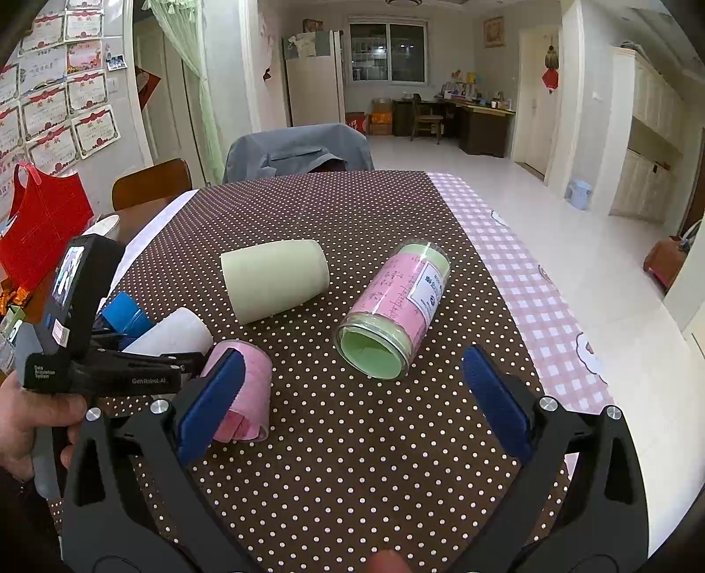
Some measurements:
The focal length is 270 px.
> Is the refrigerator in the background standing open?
No, it is closed.
> Find the depth of the point at x=299, y=139. Reply in plain English.
818 mm, roughly.
> which one is more distant the point at x=140, y=134 or the white cup near x=172, y=333
Reply in plain English.
That's the point at x=140, y=134.
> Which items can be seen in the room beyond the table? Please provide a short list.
Refrigerator, window, desk, chair, cabinets
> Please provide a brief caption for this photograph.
Gripper above cylindrical containers on a polka-dot tablecloth
